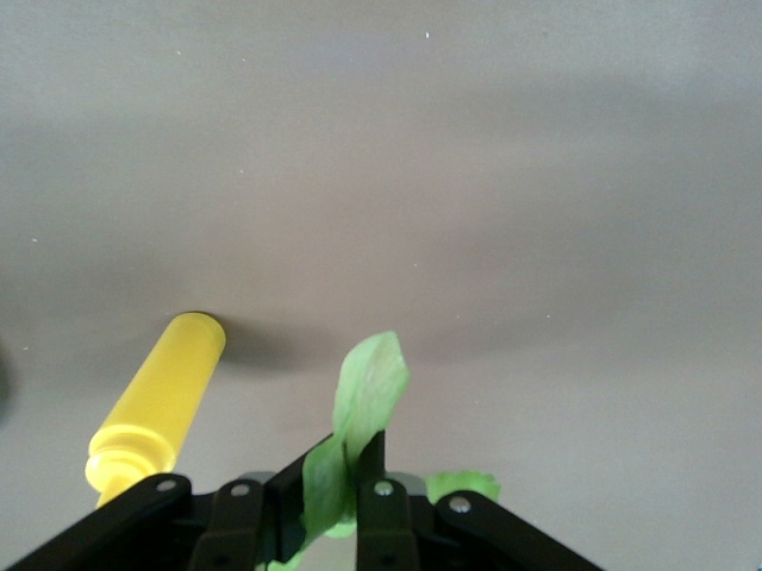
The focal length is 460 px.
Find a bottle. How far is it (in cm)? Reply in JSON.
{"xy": [136, 445], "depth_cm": 25.3}
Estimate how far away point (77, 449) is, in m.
0.437
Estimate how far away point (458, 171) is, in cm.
33.9
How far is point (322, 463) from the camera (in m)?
0.133
